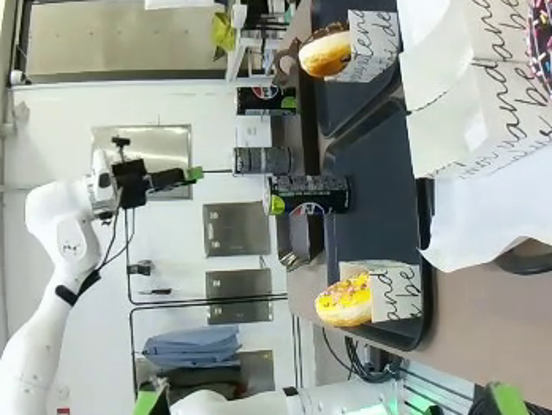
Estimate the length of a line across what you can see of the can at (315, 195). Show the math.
Real span ≈ 11.1 cm
Edges: (266, 195), (348, 195)
Span in pixels = 348 - 266 = 82 px
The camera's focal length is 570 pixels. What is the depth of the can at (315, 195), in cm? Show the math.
Depth = focal length × real span / span in pixels = 570 × 11.1 / 82 = 77.2 cm
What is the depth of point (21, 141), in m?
3.558
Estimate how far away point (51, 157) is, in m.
3.604
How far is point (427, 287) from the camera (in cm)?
55.4
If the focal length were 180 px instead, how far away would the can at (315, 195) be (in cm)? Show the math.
Depth = focal length × real span / span in pixels = 180 × 11.1 / 82 = 24.4 cm
